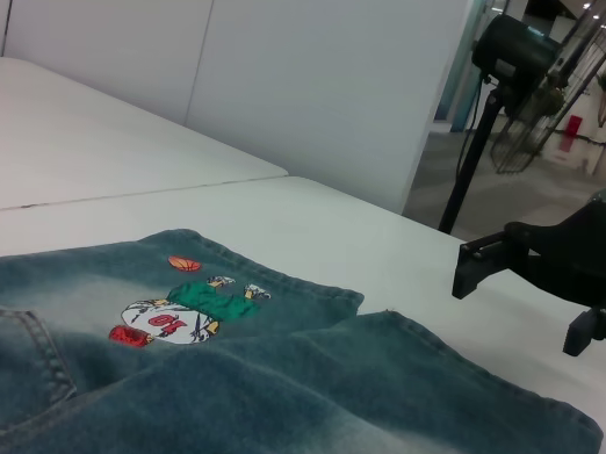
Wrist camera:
closest to cam between pixel (120, 408) and pixel (297, 4)?
Answer: pixel (120, 408)
Quick check: how far is pixel (95, 28) from pixel (120, 408), in cm?
Answer: approx. 100.7 cm
How much distance separates the camera from pixel (33, 155), in cm?
Answer: approx. 76.4 cm
Pixel (208, 35) and pixel (66, 330): which one is nearer to the camera?
Answer: pixel (66, 330)
How much more remote from the camera is pixel (95, 28) than pixel (116, 267), in cm?
Answer: approx. 66.7 cm
Determine the distance from pixel (66, 330) to pixel (33, 155). (Unit: cm)
Answer: approx. 41.8 cm
I need the actual distance from pixel (208, 35) to pixel (116, 267), not the on-screen one. (Unit: cm)
Answer: approx. 67.5 cm
